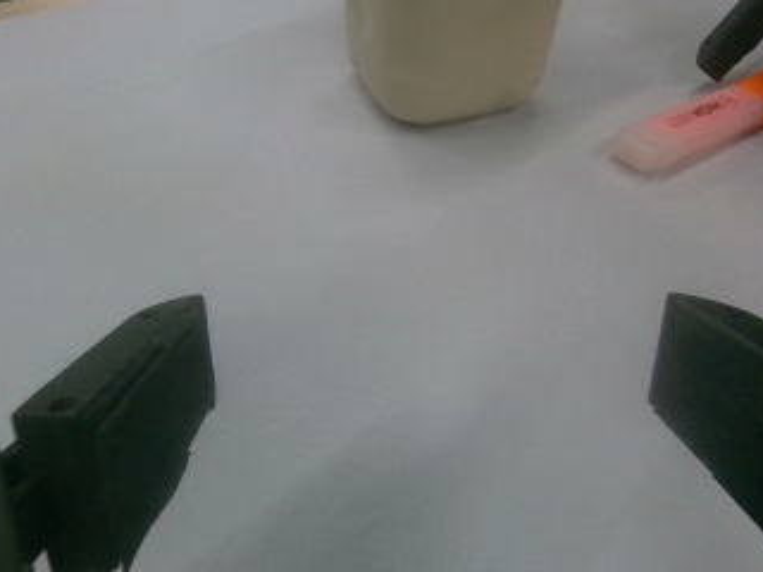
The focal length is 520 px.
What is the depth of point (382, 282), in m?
0.179
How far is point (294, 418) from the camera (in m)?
0.146
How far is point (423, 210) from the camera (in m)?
0.204
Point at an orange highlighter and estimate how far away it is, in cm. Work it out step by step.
Location: (692, 129)
Endpoints: (703, 98), (724, 144)
Size in pixels = √((724 − 703)² + (144 − 98)²) = 51 px
Physical size ≈ 2.3 cm
Depth = focal length × physical size ÷ size in pixels = 520 × 2.3 ÷ 51 = 23.5 cm
